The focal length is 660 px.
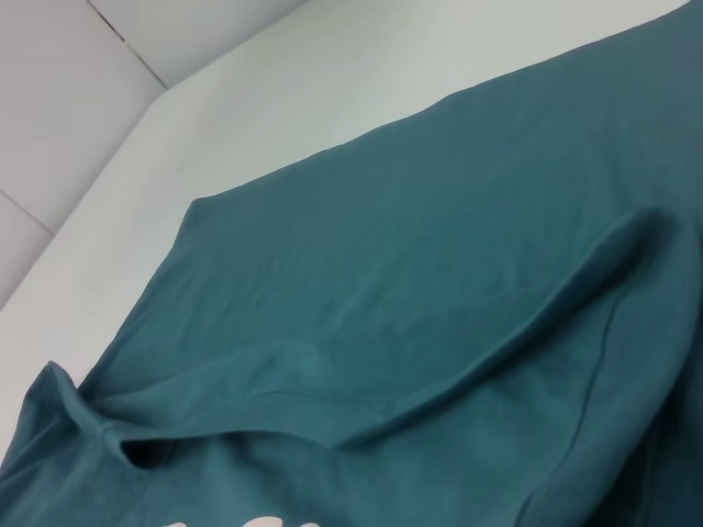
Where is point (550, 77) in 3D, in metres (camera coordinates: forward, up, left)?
(0.465, 0.131, -0.134)

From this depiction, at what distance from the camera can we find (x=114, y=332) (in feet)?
2.10

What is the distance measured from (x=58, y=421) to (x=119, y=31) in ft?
2.82

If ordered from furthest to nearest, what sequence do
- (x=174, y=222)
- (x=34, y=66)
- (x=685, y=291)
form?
(x=34, y=66), (x=174, y=222), (x=685, y=291)

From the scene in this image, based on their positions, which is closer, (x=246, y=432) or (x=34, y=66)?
(x=246, y=432)

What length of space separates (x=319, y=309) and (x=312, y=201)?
0.14 m

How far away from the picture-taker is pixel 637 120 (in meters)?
0.38

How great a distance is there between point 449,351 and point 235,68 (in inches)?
32.30

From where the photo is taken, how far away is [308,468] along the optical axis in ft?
1.15

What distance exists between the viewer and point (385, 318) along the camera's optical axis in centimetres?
39.1

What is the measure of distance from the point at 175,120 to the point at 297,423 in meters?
0.80

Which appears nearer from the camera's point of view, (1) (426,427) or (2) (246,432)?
(1) (426,427)

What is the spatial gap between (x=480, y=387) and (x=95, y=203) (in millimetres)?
852

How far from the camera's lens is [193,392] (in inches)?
18.03

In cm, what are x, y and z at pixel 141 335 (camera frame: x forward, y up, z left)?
(58.1, -6.0, 18.8)

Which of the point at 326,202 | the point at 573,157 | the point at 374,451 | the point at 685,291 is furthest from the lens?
the point at 326,202

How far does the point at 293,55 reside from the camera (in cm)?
90.1

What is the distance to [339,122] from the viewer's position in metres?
0.65

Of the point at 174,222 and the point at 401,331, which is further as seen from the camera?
the point at 174,222

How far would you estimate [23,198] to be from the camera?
102.1 cm

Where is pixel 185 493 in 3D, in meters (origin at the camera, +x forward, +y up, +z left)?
(0.400, -0.135, 0.103)

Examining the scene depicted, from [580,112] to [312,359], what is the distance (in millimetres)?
226

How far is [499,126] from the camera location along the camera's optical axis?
1.517 ft
